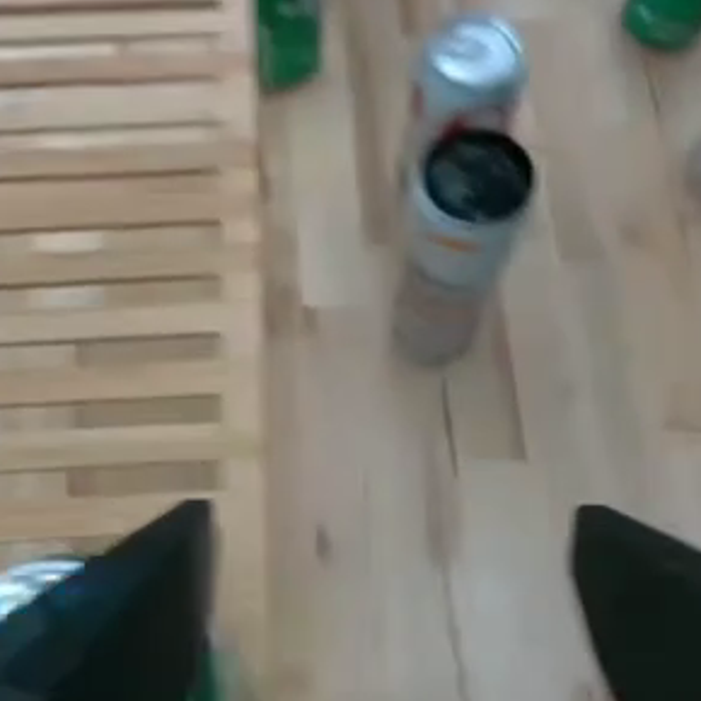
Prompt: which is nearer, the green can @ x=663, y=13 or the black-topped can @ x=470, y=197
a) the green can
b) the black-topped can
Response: b

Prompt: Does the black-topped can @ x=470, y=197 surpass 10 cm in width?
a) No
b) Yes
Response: a

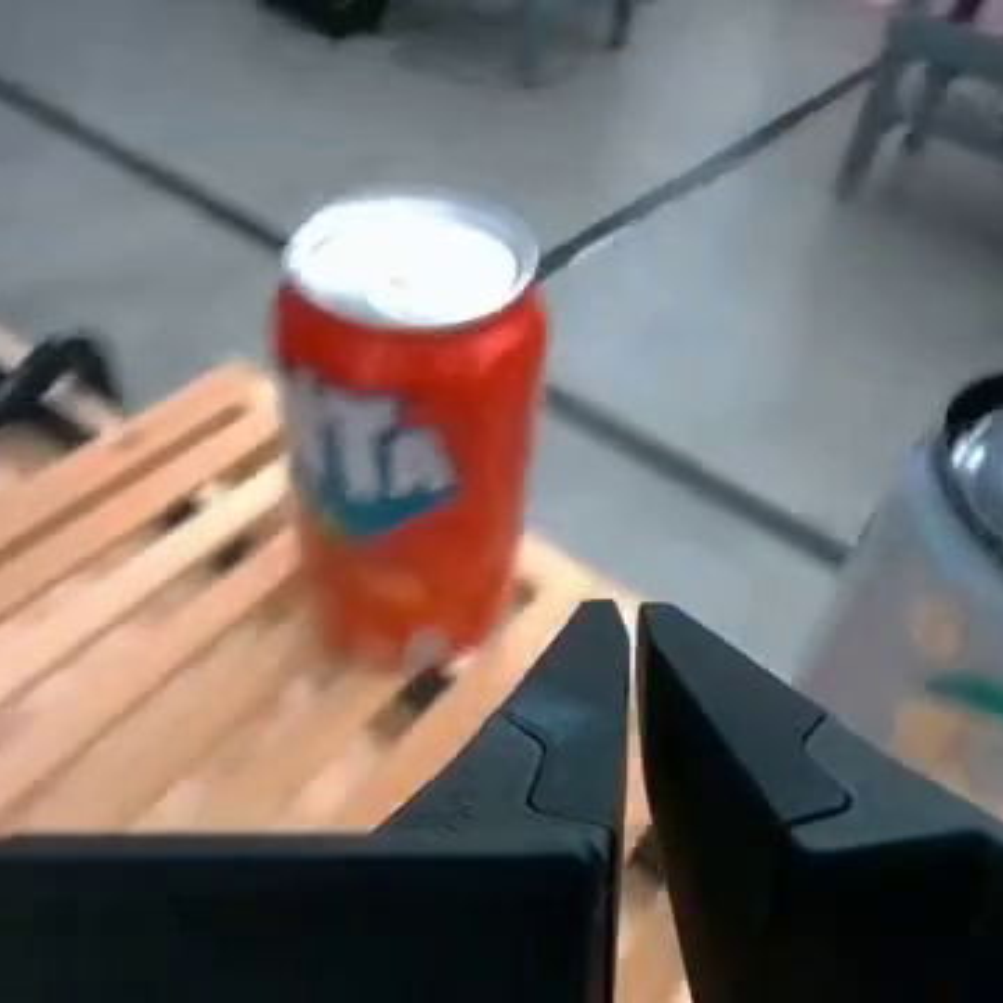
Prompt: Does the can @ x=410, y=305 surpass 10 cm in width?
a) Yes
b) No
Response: b

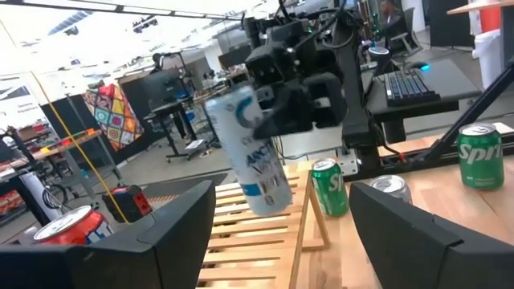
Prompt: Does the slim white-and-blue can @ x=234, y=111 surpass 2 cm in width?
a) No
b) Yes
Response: b

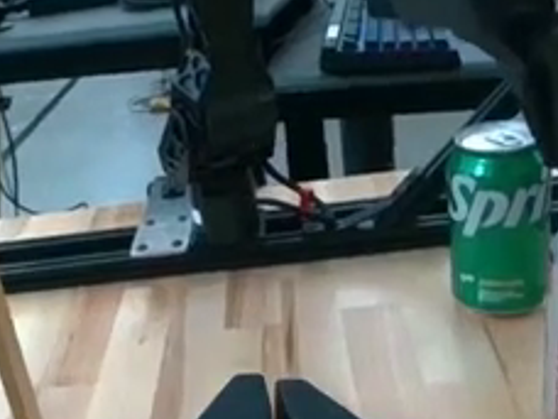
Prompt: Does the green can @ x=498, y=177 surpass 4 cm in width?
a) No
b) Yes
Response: b

